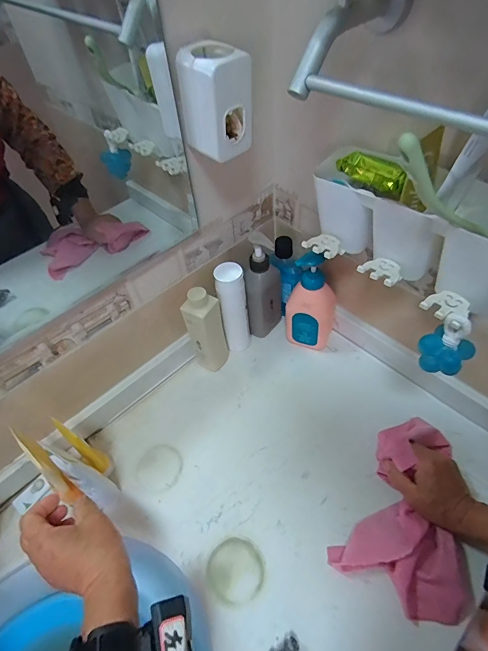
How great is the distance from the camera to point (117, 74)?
793 millimetres

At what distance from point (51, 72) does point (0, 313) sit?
2.129 feet

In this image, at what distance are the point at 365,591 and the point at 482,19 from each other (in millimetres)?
597

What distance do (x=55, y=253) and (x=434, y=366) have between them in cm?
83.6

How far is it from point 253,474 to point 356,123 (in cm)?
50.1

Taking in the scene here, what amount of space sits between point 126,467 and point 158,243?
1.633 feet

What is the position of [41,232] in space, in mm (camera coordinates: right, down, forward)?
(-560, -258, 1060)

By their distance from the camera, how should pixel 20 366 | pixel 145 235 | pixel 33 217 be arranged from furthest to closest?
pixel 33 217
pixel 145 235
pixel 20 366

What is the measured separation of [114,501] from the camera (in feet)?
1.854

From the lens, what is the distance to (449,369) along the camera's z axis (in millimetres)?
439

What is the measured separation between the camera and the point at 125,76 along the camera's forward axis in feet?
2.587

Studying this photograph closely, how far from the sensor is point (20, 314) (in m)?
0.807

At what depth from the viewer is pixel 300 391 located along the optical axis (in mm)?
666

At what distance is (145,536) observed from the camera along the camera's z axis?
531 millimetres

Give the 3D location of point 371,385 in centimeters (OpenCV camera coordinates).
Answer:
(22.3, 10.4, 66.9)

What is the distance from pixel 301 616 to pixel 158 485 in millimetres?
255

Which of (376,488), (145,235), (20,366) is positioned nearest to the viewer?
(20,366)

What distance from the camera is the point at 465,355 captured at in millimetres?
436

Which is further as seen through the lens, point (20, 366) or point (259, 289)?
point (259, 289)

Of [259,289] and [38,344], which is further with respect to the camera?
[259,289]

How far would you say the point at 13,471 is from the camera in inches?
22.14

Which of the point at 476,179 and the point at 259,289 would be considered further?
the point at 259,289

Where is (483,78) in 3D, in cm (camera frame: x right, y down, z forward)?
(22.7, -23.4, 36.4)
